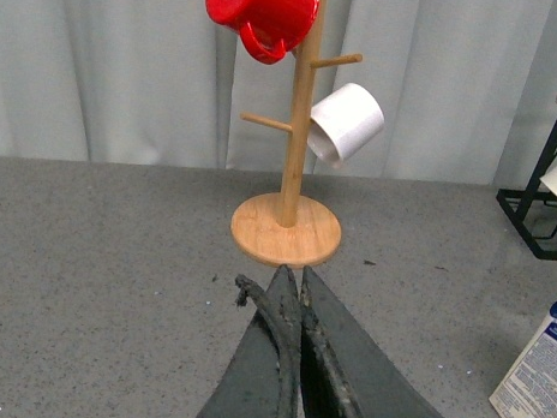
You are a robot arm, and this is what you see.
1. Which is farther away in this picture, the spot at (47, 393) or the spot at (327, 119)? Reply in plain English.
Of the spot at (47, 393) and the spot at (327, 119), the one with the larger depth is the spot at (327, 119).
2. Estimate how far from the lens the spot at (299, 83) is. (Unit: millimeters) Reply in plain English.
The depth of the spot at (299, 83) is 458 millimeters.
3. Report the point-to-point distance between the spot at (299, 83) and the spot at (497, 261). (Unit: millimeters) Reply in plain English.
A straight line from the spot at (299, 83) to the spot at (497, 261) would be 317 millimeters long.
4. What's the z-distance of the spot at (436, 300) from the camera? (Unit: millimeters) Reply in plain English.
The spot at (436, 300) has a depth from the camera of 510 millimeters.
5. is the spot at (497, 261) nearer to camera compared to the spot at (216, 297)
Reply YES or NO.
NO
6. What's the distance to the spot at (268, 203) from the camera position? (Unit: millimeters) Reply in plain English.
The spot at (268, 203) sits 597 millimeters from the camera.
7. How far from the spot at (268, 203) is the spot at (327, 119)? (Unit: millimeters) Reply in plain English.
distance from the spot at (327, 119) to the spot at (268, 203) is roughly 151 millimeters
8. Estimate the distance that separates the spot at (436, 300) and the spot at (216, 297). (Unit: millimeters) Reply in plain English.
The segment joining the spot at (436, 300) and the spot at (216, 297) has a length of 227 millimeters.
